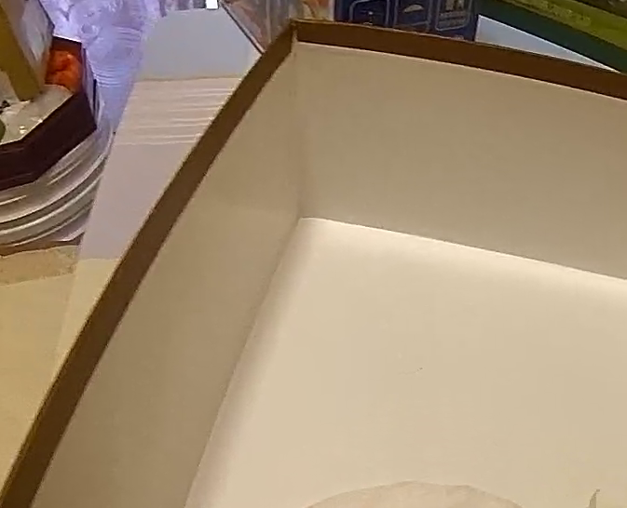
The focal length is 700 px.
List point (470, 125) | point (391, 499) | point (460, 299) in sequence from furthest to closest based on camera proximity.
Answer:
point (460, 299) → point (470, 125) → point (391, 499)

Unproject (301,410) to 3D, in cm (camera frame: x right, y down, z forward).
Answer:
(-0.6, 6.6, 29.0)

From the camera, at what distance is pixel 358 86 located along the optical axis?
12.00 inches

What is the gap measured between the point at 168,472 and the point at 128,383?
55 millimetres

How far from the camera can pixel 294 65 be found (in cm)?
30.3

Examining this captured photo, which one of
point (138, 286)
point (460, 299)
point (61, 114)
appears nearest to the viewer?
point (138, 286)

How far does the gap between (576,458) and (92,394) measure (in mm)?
198

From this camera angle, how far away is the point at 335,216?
14.34 inches

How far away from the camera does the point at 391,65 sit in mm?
293

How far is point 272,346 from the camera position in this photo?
1.029ft

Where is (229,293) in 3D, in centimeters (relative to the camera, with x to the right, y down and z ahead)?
(-3.4, 1.5, 28.0)

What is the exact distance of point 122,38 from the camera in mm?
1438

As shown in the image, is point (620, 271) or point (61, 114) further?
point (61, 114)

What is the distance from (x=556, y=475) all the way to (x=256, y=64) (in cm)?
20.5

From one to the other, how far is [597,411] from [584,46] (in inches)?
12.86

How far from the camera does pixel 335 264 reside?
1.140 feet

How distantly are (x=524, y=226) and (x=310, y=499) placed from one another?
16.9 centimetres

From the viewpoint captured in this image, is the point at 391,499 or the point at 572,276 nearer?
the point at 391,499

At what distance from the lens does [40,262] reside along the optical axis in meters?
0.752

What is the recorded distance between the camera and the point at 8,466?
1.893 feet

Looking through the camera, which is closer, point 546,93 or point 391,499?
point 391,499

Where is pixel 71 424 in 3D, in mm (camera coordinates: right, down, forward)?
(-64, 42, 169)

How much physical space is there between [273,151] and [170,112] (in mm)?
172
